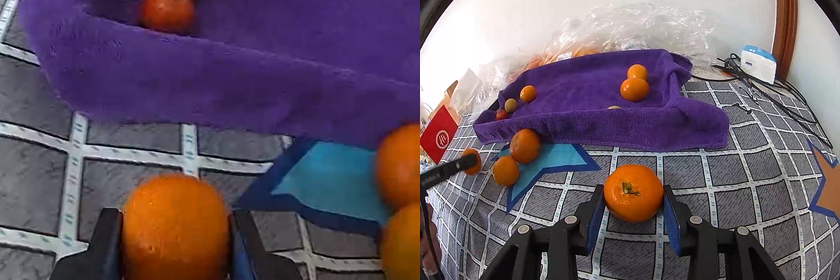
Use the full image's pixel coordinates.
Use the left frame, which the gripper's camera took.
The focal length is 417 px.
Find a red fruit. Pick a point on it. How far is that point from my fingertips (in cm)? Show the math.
Where the fingertips would meet: at (172, 223), depth ≈ 13.1 cm
Red fruit: at (167, 8), depth ≈ 17.5 cm
Ahead = object depth - fingertip depth = 17.5 - 13.1 = 4.4 cm
Right of the fingertips ≈ -0.2 cm
Down from the fingertips ≈ -8.1 cm
Straight-line distance = √(ahead² + right² + down²) = √(4.4² + (-0.2)² + (-8.1)²) = 9.2 cm
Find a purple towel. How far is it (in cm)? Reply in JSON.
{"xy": [316, 66], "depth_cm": 14.7}
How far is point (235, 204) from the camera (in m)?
0.148
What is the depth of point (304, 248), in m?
0.139
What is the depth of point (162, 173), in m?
0.150
